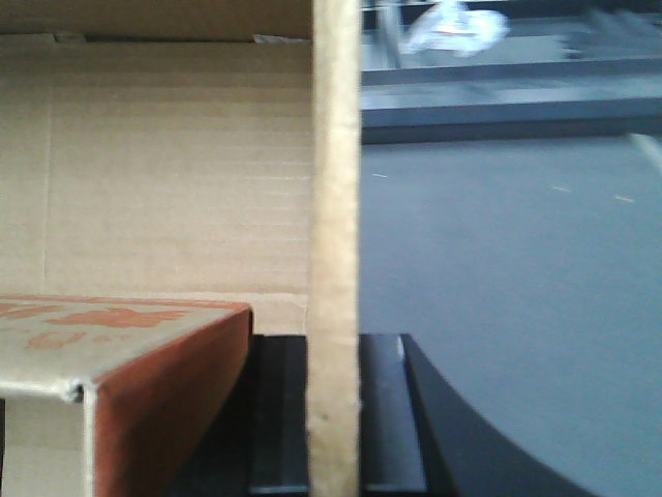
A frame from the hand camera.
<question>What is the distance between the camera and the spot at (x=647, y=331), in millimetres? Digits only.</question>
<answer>591</answer>
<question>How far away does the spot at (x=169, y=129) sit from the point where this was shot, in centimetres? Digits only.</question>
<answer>27.4</answer>
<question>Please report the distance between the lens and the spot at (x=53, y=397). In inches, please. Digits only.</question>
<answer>3.9</answer>
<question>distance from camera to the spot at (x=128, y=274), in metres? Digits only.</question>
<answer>0.267</answer>
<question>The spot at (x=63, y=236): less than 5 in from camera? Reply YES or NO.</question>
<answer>NO.</answer>
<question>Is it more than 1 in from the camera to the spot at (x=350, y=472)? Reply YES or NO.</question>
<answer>YES.</answer>
